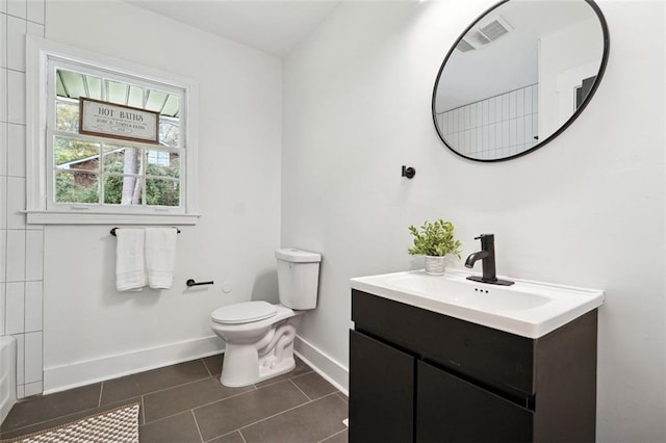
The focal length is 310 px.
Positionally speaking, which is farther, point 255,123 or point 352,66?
point 255,123

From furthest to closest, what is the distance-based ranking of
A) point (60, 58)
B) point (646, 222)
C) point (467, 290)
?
1. point (60, 58)
2. point (467, 290)
3. point (646, 222)

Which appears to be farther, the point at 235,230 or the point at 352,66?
the point at 235,230

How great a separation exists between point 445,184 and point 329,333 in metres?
1.30

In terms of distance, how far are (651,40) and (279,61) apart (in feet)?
8.26

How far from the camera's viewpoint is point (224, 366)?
204 centimetres

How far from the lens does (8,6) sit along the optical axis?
5.83 ft

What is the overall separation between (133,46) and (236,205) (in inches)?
51.6

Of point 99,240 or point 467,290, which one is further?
point 99,240

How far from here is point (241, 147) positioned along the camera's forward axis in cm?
259

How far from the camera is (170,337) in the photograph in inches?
90.6

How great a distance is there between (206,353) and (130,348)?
0.52 m

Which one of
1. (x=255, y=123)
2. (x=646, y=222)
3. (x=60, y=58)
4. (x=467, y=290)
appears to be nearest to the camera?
(x=646, y=222)

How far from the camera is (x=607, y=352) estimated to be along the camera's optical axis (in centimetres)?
98

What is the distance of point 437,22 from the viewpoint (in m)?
1.48

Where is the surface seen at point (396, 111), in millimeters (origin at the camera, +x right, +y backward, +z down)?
(349, -1678, -599)

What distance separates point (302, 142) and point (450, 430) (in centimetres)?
210

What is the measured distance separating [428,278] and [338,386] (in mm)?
1119

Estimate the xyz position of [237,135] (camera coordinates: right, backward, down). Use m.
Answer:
(-0.79, -2.56, -0.72)

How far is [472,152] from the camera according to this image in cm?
133

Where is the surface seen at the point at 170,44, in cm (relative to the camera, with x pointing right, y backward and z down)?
(-121, -229, -132)

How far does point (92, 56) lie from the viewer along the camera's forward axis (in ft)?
6.60

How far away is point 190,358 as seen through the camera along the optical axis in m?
2.36
